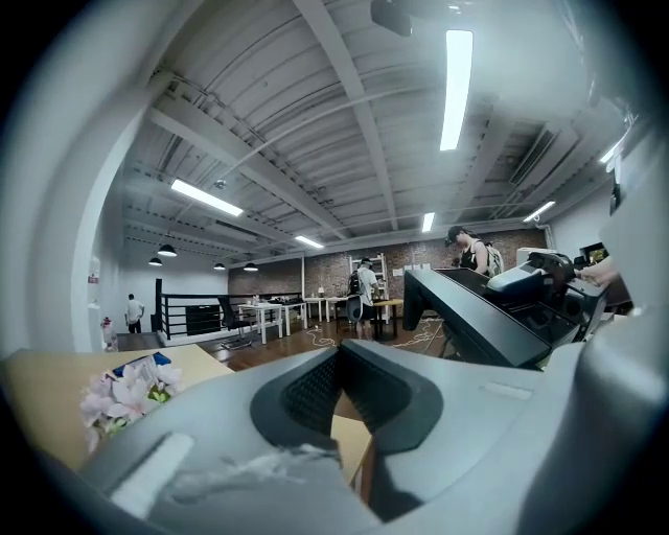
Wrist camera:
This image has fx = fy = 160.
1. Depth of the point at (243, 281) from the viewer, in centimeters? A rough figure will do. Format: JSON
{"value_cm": 518}
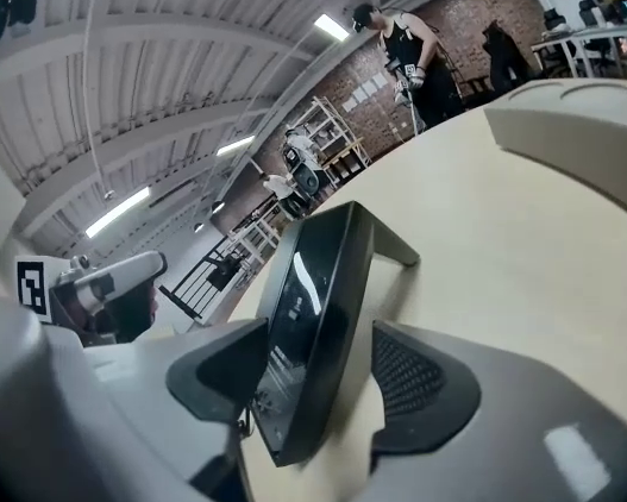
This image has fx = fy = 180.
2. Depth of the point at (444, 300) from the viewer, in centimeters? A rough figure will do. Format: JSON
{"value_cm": 13}
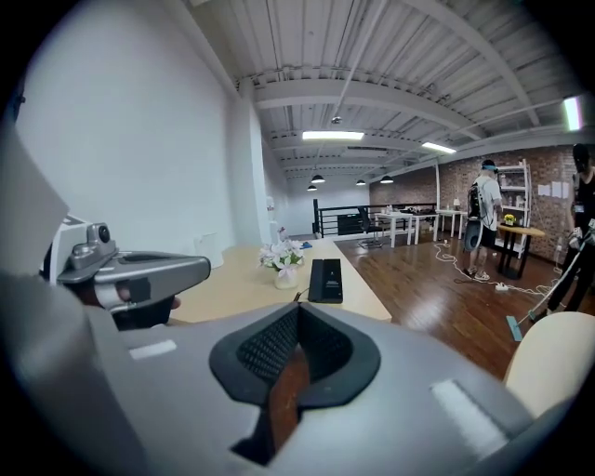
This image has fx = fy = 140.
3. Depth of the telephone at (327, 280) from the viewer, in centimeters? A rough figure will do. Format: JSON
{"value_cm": 49}
